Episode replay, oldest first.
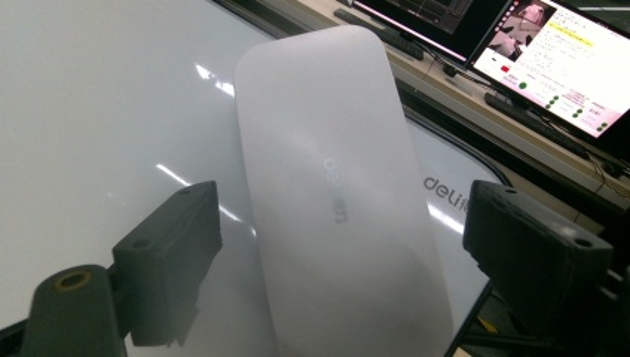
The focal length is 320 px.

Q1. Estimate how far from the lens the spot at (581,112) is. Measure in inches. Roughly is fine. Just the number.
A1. 56

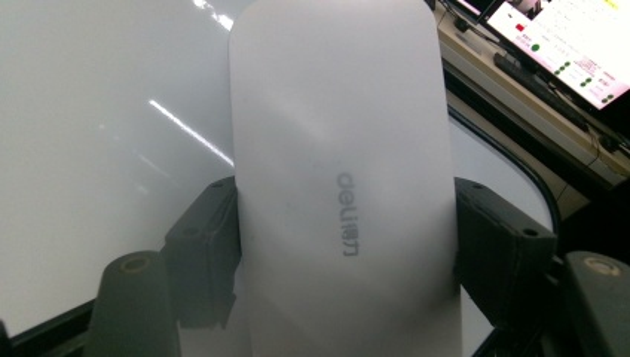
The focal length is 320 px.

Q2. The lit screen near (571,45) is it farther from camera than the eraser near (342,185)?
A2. yes

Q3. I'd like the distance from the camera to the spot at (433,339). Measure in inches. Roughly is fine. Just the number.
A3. 3

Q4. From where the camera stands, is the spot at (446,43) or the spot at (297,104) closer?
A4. spot at (297,104)

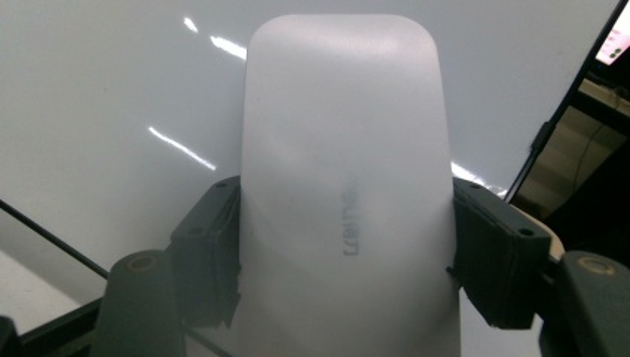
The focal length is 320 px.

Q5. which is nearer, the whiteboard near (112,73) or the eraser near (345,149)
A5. eraser

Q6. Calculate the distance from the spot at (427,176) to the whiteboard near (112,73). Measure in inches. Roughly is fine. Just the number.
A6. 6

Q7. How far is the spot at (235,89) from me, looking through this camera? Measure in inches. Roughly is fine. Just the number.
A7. 5

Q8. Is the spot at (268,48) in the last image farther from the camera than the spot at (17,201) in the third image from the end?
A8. no

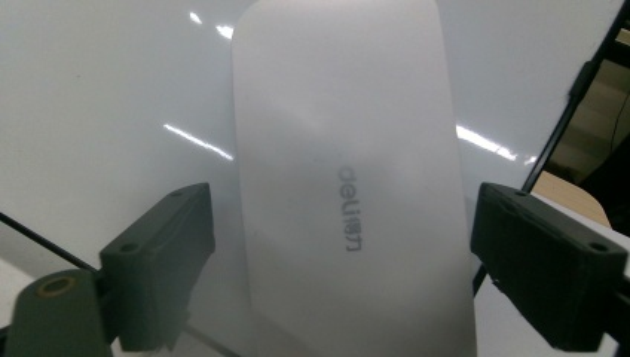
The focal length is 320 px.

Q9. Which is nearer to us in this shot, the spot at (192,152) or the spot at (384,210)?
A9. spot at (384,210)

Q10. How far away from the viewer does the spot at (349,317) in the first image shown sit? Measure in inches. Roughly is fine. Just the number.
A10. 3

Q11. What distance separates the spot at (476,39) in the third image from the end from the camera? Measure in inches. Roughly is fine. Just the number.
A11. 58

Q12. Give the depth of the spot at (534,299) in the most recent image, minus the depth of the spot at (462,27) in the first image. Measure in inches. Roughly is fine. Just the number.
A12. -53

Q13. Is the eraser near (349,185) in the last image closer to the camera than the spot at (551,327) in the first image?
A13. no

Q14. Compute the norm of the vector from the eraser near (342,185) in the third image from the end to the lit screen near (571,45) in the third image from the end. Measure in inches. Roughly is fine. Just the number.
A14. 70

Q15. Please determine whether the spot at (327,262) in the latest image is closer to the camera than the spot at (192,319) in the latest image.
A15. yes

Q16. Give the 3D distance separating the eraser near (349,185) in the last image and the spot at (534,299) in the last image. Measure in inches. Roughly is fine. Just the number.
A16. 2

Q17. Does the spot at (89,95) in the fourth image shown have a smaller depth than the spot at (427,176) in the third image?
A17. no

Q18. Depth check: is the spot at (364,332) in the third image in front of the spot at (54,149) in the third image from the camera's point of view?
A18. yes

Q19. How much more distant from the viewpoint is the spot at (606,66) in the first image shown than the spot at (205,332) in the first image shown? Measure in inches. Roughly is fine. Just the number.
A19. 47

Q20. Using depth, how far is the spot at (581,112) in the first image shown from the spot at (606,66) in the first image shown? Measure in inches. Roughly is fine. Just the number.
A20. 8

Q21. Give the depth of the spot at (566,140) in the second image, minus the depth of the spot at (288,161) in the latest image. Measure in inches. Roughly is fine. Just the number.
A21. 44

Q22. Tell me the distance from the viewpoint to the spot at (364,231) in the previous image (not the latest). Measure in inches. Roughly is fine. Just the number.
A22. 3

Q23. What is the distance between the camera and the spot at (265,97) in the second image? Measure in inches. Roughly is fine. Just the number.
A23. 3

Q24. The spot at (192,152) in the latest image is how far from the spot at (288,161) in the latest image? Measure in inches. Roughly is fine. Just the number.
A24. 2

